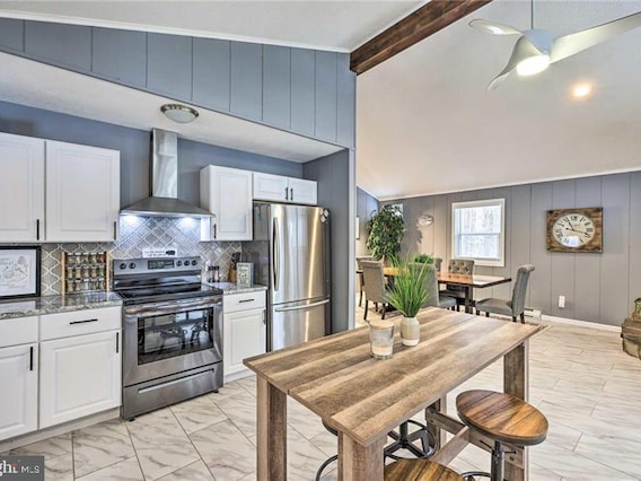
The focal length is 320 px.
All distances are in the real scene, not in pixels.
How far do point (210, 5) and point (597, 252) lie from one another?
603 cm

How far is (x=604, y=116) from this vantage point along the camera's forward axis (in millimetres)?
3794

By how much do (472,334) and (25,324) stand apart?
277cm

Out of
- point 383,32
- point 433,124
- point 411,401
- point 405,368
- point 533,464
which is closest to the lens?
point 411,401

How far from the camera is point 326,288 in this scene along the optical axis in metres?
3.70

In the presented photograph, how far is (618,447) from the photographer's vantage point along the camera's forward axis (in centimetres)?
212

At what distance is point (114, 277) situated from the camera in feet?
9.40

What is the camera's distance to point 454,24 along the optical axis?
3014 mm

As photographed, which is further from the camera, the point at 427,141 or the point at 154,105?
the point at 427,141

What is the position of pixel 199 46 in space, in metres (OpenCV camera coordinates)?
(-0.93, -1.50, 2.48)

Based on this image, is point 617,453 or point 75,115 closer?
point 617,453

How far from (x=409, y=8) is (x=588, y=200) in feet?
14.3

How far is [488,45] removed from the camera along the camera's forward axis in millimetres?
3209

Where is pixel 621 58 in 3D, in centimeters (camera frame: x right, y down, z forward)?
(296, -179, 306)

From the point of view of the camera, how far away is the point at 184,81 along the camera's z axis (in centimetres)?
241

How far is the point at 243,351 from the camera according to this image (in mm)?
3131

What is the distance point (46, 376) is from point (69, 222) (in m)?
1.11

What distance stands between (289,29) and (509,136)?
3491 millimetres

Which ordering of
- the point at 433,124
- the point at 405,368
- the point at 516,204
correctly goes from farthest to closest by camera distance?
the point at 516,204, the point at 433,124, the point at 405,368

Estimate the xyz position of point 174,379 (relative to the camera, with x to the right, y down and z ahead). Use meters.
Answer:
(-1.22, 1.17, 2.69)

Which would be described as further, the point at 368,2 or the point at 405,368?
the point at 368,2

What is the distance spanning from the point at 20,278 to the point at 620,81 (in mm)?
5889

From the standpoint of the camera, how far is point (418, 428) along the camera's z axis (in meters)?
2.36
